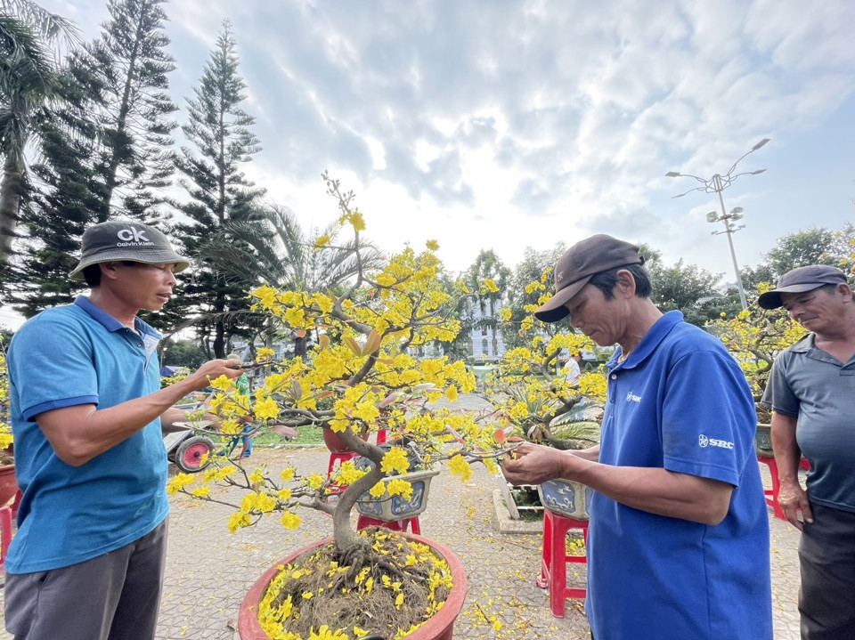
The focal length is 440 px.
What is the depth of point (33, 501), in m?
1.084
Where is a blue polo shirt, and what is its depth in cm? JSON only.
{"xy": [107, 479], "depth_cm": 113.7}
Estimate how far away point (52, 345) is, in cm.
105.5
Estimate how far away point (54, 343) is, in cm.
105.9
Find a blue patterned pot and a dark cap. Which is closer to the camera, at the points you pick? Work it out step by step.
Blue patterned pot: pixel (397, 502), depth ≈ 191.1 cm
Dark cap: pixel (126, 247), depth ≈ 120.0 cm
Comparison: 120.0 < 191.1
Answer: dark cap
